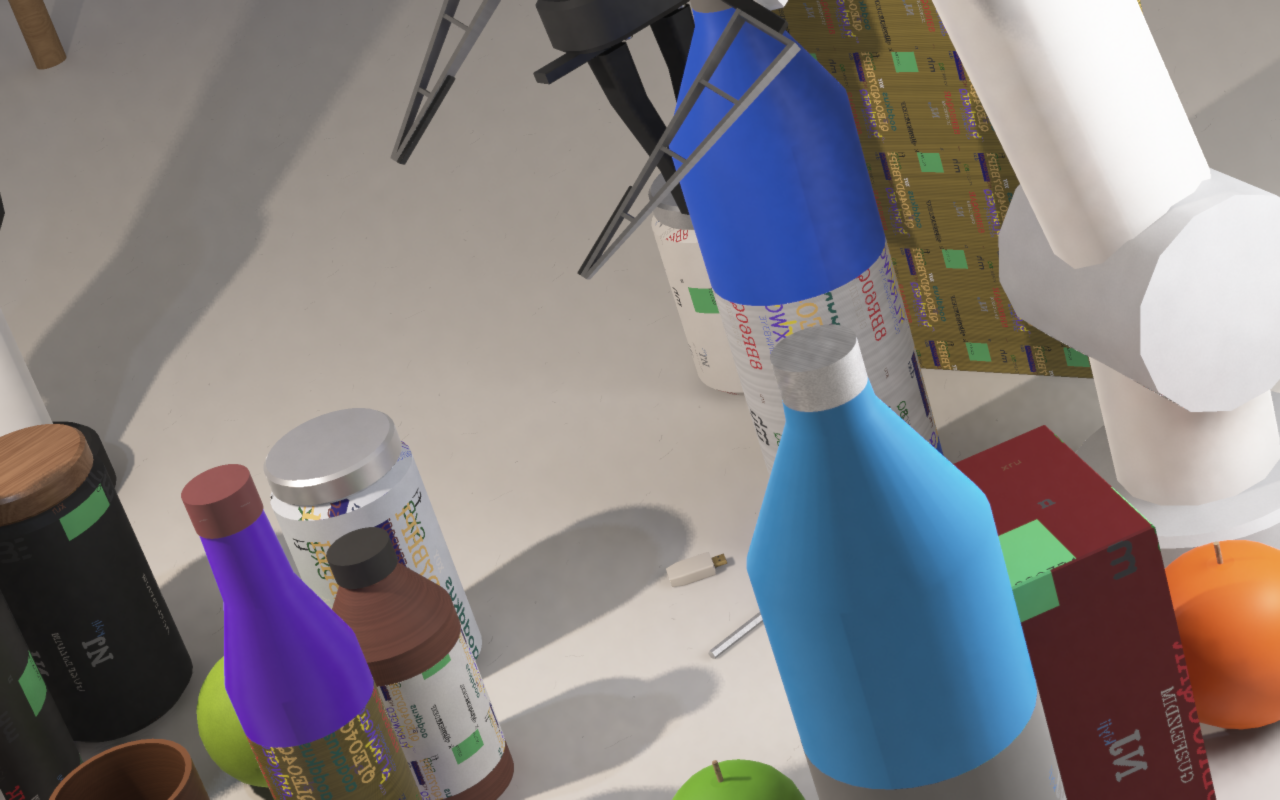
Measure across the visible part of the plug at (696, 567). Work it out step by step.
Actual span: about 3.0 cm
Edges: (669, 577), (725, 558)
Apparent span = sqrt((725 - 669)^2 + (577 - 558)^2) = 59 px
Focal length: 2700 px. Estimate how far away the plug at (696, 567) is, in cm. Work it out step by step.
Distance = focal length * actual span / apparent span = 2700 * 3.0 / 59 = 137.3 cm
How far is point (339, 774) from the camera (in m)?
1.158
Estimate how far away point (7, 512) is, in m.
1.339
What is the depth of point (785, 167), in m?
1.245
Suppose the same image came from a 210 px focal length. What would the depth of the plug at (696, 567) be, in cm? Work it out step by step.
Distance = focal length * actual span / apparent span = 210 * 3.0 / 59 = 10.7 cm
